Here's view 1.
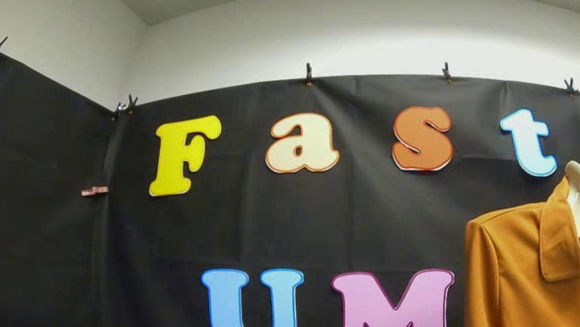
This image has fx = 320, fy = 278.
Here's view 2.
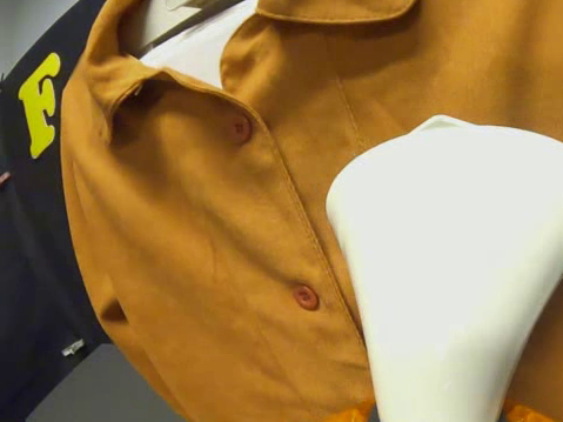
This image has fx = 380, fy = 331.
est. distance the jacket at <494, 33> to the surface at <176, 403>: 0.36 m
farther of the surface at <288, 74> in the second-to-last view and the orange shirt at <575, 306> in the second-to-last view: The surface at <288, 74> in the second-to-last view
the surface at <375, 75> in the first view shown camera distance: 1.16 m
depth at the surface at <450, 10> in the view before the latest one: 1.33 m
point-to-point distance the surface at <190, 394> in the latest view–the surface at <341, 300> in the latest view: 0.18 m
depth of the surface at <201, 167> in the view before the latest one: 1.13 m
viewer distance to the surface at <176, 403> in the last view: 0.29 m
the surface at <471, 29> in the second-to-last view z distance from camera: 1.25 m
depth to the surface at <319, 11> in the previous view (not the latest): 1.49 m
